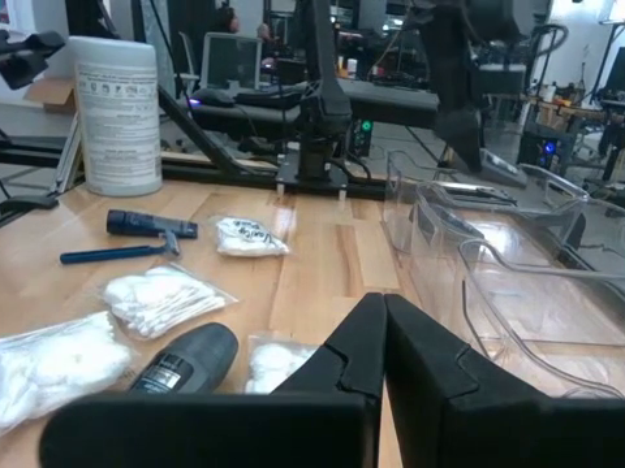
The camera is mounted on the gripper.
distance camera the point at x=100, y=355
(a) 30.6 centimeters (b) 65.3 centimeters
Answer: a
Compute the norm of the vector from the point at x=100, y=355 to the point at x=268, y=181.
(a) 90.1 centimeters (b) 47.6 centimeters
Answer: b
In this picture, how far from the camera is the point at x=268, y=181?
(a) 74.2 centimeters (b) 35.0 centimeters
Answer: a
